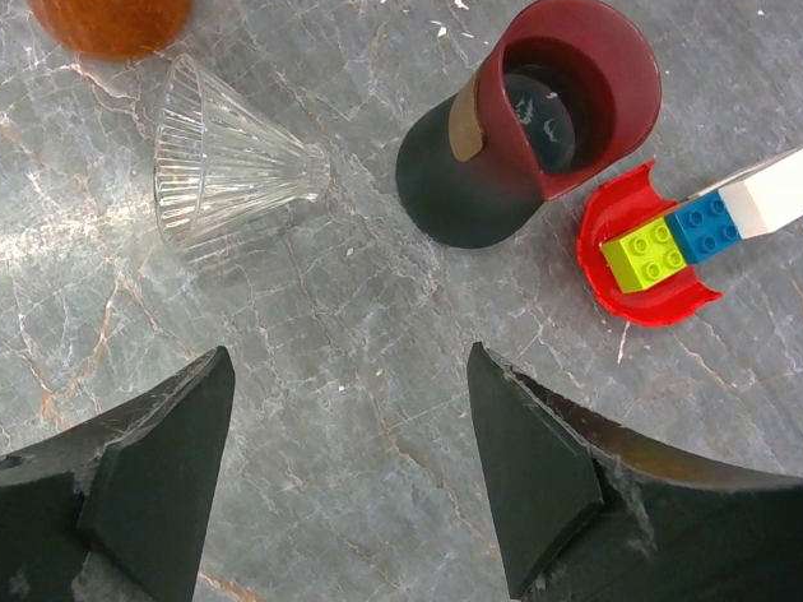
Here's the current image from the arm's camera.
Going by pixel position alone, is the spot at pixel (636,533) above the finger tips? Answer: No.
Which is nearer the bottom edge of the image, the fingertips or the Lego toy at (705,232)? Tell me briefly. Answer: The fingertips are nearer the bottom of the image than the Lego toy at (705,232).
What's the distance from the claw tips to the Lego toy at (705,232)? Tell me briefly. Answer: Around 10.2 inches, I'd say.
